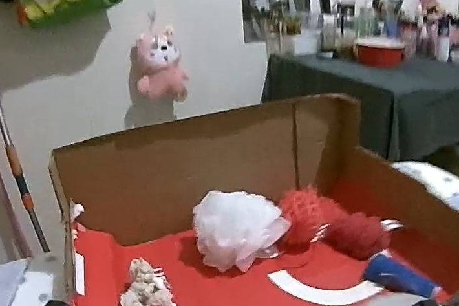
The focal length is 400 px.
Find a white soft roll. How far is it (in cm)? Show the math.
Position in the image: (237, 224)
Edge pixels: (203, 256), (262, 197)
Apparent size = sqrt((262 - 203)^2 + (256 - 197)^2) = 83 px
True size ≈ 8.5 cm
Distance = focal length * true size / apparent size = 400 * 8.5 / 83 = 41.0 cm
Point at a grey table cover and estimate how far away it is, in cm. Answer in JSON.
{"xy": [420, 107], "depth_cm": 94.1}
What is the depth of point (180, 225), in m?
0.474
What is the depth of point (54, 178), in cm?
36.4
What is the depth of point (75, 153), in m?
0.393
